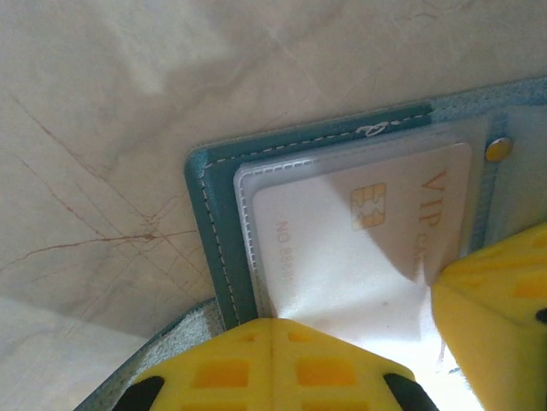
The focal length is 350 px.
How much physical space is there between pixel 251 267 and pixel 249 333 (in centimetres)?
1.5

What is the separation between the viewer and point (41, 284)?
3.15 inches

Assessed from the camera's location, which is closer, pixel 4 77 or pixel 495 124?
pixel 4 77

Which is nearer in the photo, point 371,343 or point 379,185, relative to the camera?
point 379,185

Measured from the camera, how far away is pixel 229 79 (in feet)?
0.232

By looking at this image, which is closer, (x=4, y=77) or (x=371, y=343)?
(x=4, y=77)

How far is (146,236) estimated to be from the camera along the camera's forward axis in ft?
0.266

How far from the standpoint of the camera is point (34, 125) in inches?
2.59

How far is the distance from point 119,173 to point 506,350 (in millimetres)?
85

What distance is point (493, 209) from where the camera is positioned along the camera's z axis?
98mm

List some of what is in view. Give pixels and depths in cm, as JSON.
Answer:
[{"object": "pale credit card", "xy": [346, 232], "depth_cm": 8.6}]

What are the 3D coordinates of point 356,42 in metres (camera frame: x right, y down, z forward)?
(0.018, -0.034, 0.074)

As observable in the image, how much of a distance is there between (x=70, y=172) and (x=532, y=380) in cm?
9.6

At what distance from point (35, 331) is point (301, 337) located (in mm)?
65

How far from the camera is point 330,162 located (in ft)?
0.258

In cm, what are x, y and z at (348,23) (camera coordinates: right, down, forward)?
(1.5, -3.7, 7.2)

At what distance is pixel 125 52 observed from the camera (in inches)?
2.53

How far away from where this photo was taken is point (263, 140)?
0.250 feet
